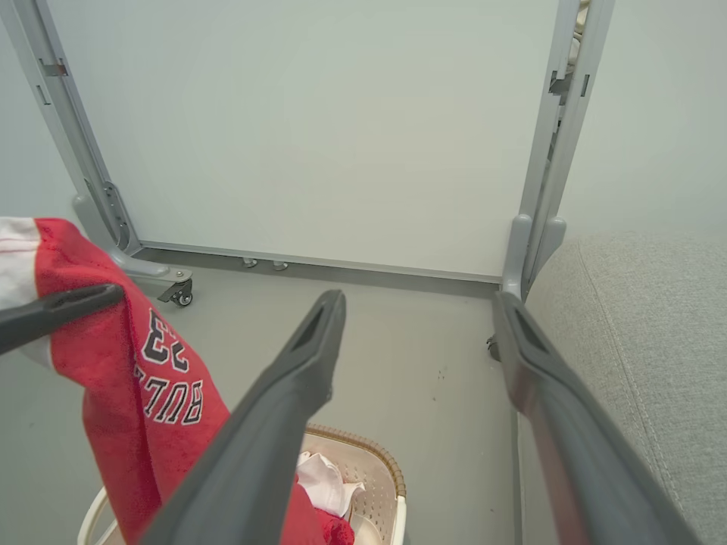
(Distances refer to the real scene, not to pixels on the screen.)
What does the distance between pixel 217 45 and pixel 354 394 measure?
691 millimetres

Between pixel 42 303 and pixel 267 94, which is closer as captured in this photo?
pixel 42 303

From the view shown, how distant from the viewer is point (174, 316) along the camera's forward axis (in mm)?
885

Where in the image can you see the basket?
(375,470)

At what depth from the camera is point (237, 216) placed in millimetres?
911

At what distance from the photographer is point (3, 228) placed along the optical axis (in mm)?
178

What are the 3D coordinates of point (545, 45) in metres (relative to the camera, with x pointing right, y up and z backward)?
(0.299, 0.376, -0.575)

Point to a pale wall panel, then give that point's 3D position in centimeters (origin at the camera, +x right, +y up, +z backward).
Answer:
(314,128), at (-9.6, 28.7, -74.8)

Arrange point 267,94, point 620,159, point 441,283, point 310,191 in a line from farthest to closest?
point 441,283 > point 310,191 > point 267,94 > point 620,159

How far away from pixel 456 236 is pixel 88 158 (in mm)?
827

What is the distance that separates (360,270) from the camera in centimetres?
99.8

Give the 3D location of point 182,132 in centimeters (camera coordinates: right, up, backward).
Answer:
(-38.4, 29.9, -82.4)

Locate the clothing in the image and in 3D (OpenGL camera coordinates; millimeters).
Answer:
[140, 378], at (-110, -52, -193)

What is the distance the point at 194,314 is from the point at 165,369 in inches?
29.35

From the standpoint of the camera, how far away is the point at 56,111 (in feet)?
2.512

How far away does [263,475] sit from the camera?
0.064m

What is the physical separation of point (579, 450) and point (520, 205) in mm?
740

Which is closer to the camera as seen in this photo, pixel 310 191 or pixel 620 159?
pixel 620 159

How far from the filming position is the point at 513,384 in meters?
0.085

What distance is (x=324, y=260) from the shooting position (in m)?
0.918
